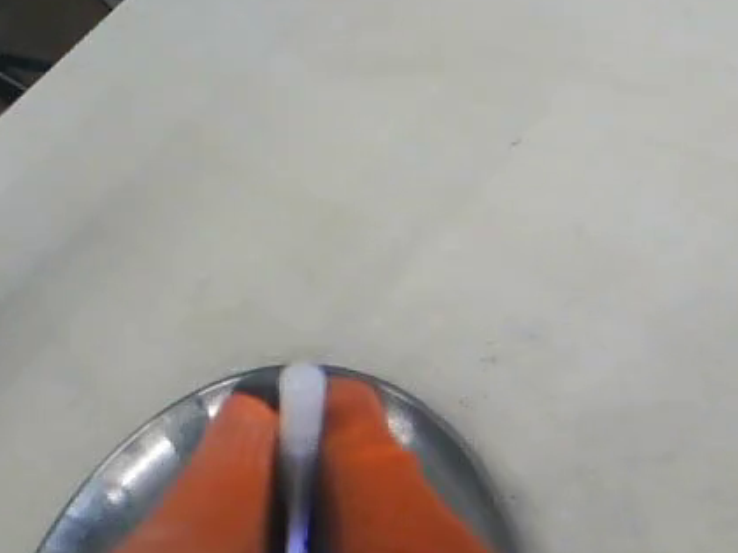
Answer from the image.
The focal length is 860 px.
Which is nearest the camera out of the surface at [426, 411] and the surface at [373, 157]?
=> surface at [426, 411]
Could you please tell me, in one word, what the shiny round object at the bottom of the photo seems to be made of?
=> Metal
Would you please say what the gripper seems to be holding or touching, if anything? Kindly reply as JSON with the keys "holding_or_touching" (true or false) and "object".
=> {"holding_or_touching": true, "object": "thin stick-like object with a whitish tip"}
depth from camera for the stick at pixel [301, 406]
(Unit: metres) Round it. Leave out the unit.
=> 0.11
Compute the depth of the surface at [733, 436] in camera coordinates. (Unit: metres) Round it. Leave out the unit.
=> 0.35
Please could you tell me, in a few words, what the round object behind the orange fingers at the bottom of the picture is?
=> A shiny silver dish or bowl
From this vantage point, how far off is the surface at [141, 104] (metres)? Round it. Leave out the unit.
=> 0.69
